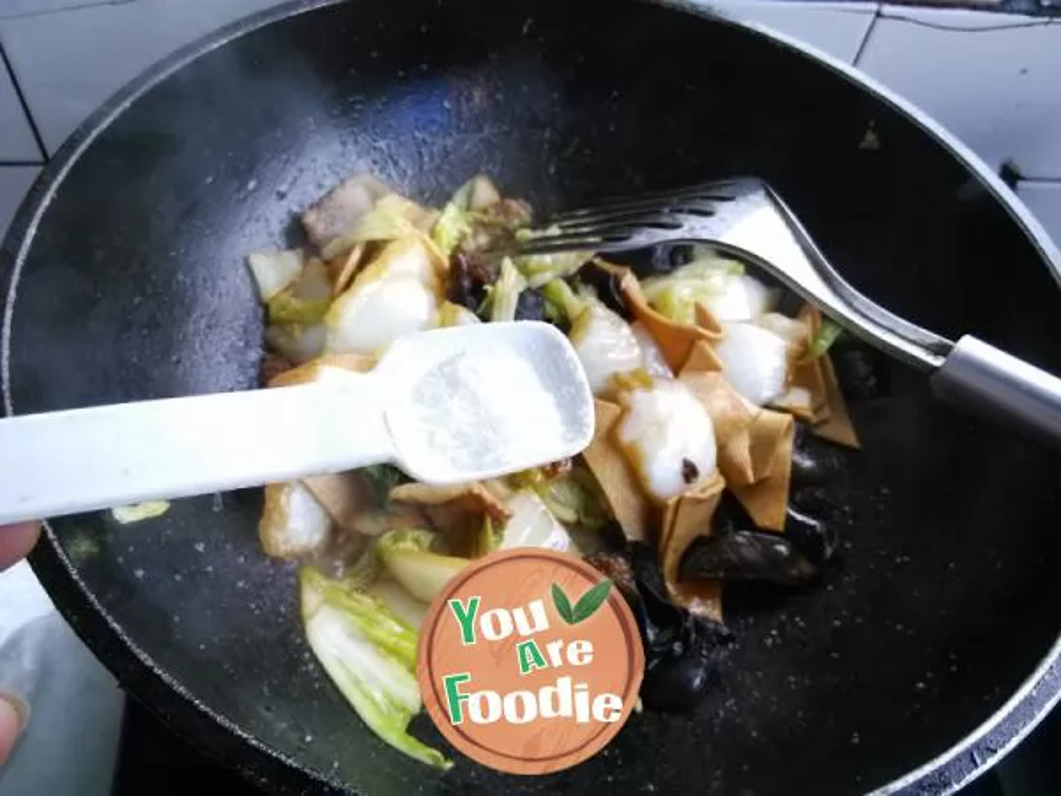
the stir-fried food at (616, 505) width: 19.0 centimetres.
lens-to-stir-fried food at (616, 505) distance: 53.6 centimetres.
